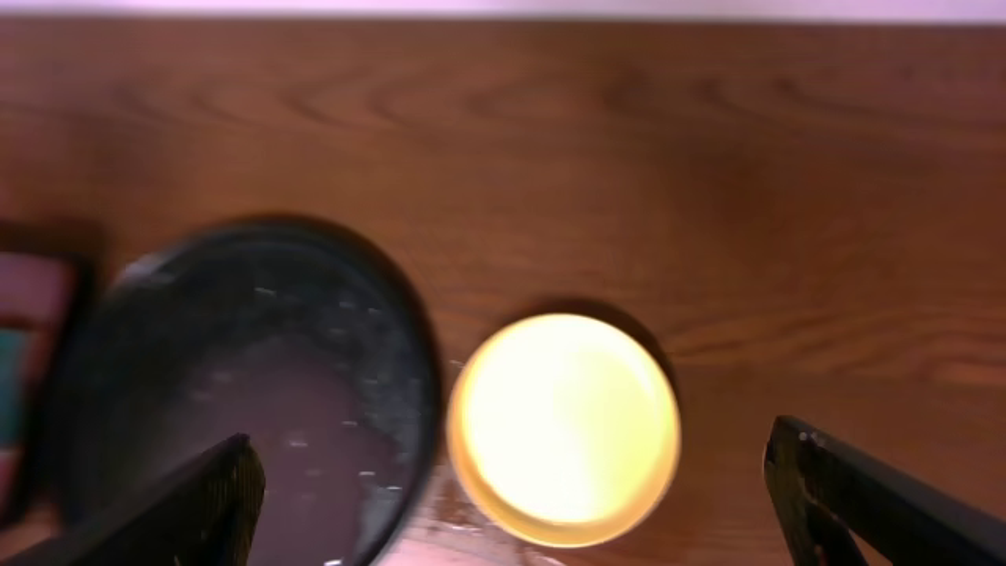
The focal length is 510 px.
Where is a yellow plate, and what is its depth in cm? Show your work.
Location: (563, 422)
Endpoints: (448, 430), (679, 430)
Size in the image = 679 − 448 = 231 px
True size ≈ 19.1 cm
Depth = focal length × true size ÷ size in the image = 510 × 19.1 ÷ 231 = 42.2 cm
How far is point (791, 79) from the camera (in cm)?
50.1
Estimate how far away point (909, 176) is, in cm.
47.2
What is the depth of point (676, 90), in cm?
50.8
